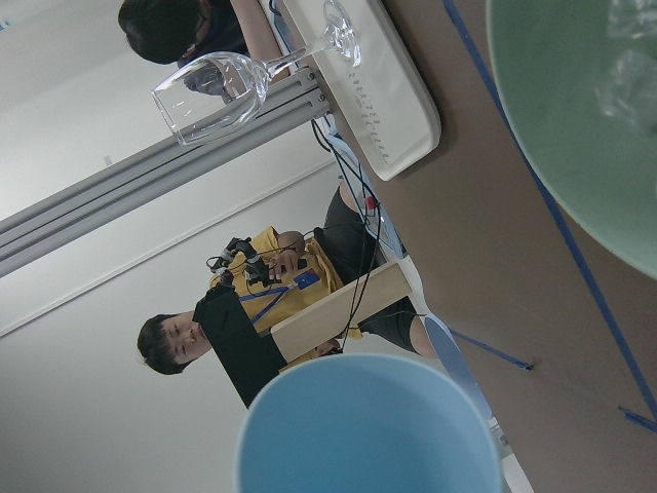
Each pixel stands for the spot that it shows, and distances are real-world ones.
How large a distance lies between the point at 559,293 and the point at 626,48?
0.693 ft

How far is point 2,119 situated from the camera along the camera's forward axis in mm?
2456

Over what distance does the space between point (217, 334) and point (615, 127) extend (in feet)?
3.862

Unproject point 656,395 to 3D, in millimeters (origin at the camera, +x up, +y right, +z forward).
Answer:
(-93, 208, 301)

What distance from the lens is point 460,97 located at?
34.0cm

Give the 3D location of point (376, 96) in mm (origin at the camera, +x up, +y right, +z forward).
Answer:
(155, 48, 483)

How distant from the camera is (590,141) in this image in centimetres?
18.8

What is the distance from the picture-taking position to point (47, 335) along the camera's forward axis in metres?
2.454

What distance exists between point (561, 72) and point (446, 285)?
1.422 feet

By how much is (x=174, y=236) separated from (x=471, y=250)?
2273 mm

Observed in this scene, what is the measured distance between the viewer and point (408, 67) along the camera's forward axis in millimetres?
371

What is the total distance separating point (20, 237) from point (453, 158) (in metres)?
0.559

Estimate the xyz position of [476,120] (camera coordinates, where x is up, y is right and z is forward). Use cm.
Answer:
(9.0, 10.4, 33.5)

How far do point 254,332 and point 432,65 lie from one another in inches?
40.32

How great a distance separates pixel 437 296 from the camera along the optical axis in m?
0.659

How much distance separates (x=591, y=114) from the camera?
0.614 ft

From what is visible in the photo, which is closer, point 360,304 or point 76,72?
point 360,304

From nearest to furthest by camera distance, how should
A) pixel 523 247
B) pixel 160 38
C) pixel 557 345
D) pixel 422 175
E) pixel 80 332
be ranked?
pixel 523 247 < pixel 557 345 < pixel 422 175 < pixel 160 38 < pixel 80 332

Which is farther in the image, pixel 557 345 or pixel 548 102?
pixel 557 345

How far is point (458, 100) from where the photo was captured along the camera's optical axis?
13.58 inches

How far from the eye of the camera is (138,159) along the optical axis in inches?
25.17

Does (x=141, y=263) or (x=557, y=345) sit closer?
(x=557, y=345)

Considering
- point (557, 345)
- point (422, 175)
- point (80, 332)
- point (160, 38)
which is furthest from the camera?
point (80, 332)
